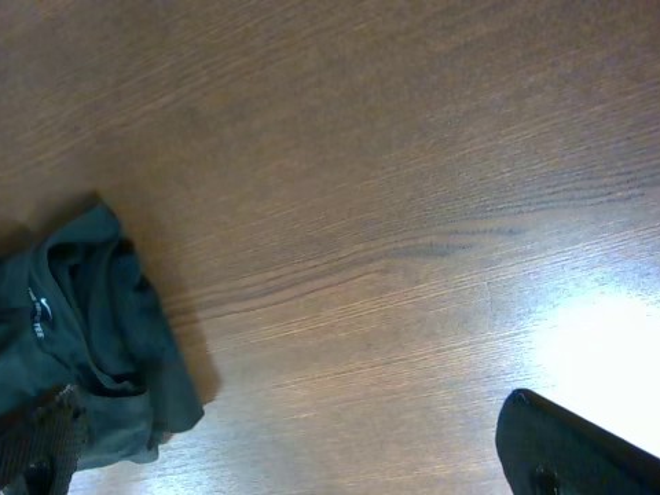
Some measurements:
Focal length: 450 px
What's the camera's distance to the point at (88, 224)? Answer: Roughly 34.2cm.
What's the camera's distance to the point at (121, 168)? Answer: Roughly 34.8cm.
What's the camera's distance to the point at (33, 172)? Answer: Roughly 35.8cm.
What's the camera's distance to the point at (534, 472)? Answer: Roughly 8.7cm.
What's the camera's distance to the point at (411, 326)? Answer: Roughly 35.3cm.
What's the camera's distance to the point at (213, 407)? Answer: Roughly 39.3cm.
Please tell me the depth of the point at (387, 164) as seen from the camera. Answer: Roughly 32.5cm.
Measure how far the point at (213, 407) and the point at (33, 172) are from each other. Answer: Roughly 25.8cm.
